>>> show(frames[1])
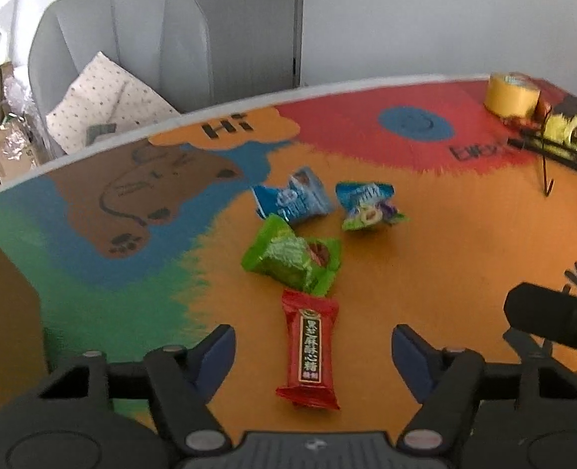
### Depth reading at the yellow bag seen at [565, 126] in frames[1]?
It's roughly 37.1 cm from the lens.

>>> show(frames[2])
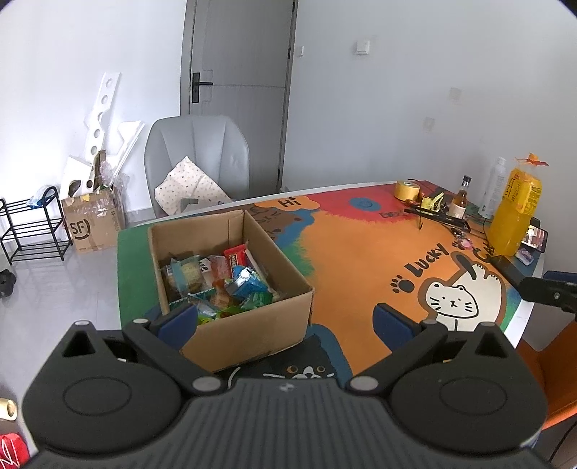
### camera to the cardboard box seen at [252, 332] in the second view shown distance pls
Around 26.4 cm.

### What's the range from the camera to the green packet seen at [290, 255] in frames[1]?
It's about 22.9 cm away.

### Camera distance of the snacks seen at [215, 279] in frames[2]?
Maybe 36.2 cm.

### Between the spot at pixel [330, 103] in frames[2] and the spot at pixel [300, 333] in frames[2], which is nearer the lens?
The spot at pixel [300, 333] in frames[2] sits closer.

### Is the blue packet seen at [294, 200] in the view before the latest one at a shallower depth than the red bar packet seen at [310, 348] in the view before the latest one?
no

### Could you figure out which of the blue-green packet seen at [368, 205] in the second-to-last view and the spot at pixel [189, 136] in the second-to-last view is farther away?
The spot at pixel [189, 136] in the second-to-last view is more distant.

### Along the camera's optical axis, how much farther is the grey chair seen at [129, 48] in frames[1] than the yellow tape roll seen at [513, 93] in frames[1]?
The grey chair seen at [129, 48] in frames[1] is farther by 38.6 cm.

